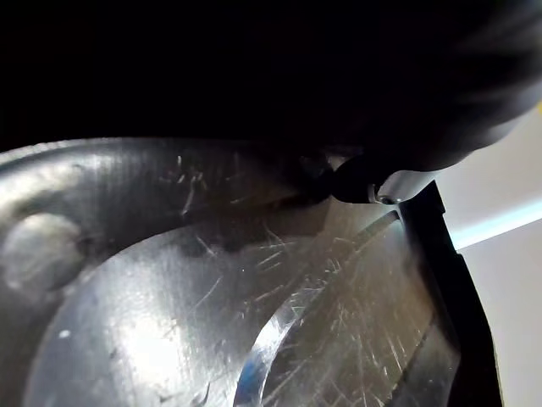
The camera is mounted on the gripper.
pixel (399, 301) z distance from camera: 14 centimeters
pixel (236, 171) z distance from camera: 9 centimeters
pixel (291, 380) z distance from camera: 9 centimeters
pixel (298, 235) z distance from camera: 11 centimeters
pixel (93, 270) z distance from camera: 6 centimeters
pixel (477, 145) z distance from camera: 8 centimeters
